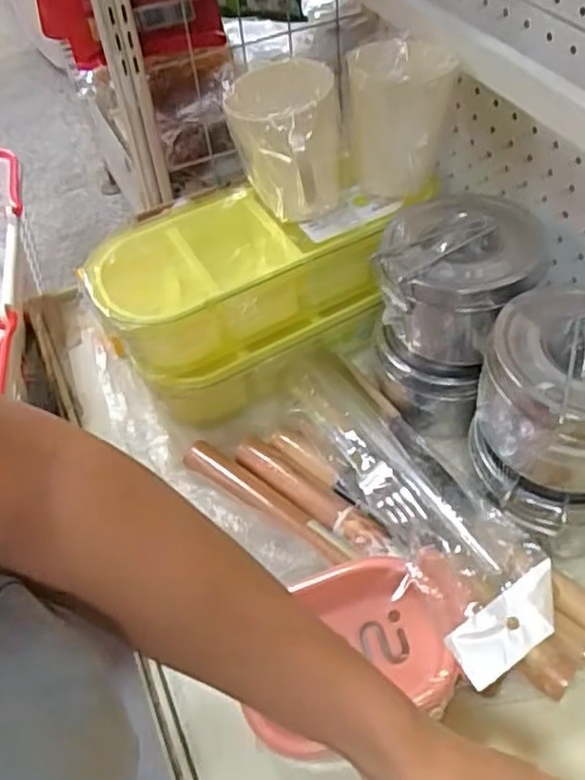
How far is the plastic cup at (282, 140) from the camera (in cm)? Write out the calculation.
Edges: (282, 59), (282, 223)
Actual size ~ 12.9 cm
Size in pixels = 223 - 59 = 164 px
Focal length ~ 690 px
Depth = focal length * actual size / size in pixels = 690 * 12.9 / 164 = 54.3 cm
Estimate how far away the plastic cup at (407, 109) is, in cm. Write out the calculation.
Edges: (399, 37), (399, 200)
Actual size ~ 13.4 cm
Size in pixels = 200 - 37 = 163 px
Depth = focal length * actual size / size in pixels = 690 * 13.4 / 163 = 56.7 cm
